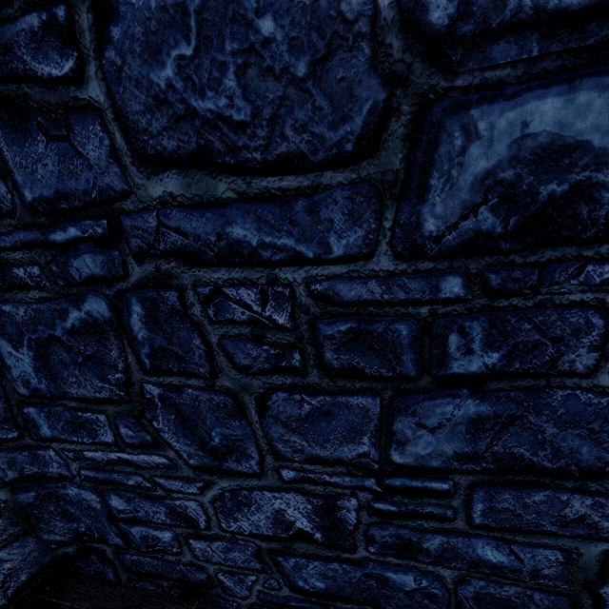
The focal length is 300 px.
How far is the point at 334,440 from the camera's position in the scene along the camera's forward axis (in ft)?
6.03

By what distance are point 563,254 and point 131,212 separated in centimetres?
198

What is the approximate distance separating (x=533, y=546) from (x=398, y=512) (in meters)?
0.79

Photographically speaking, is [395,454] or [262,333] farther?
[395,454]

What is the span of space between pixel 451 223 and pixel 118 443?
8.70 feet

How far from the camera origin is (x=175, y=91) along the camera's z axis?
131 cm

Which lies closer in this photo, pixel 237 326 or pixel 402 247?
pixel 402 247

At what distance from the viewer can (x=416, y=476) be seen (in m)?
1.81

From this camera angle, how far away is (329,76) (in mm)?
1176

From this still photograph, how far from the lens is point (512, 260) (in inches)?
50.3

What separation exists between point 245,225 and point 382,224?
635mm

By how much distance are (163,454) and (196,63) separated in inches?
93.7

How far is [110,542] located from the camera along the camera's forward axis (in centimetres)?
287

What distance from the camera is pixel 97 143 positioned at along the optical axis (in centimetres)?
147

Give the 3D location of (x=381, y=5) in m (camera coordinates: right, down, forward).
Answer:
(0.27, -1.05, 1.07)

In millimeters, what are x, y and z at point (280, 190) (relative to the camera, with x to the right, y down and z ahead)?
(-109, -512, 1371)

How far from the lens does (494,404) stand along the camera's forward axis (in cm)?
154

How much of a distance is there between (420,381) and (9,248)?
2488 millimetres

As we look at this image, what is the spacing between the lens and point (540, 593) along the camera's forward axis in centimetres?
195

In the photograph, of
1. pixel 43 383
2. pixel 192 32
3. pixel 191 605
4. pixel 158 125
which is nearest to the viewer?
pixel 192 32

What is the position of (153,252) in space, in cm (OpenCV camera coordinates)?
(-80, -28, 162)

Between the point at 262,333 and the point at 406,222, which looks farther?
the point at 262,333

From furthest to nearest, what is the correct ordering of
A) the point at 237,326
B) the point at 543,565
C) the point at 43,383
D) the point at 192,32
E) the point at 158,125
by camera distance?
the point at 43,383, the point at 543,565, the point at 237,326, the point at 158,125, the point at 192,32
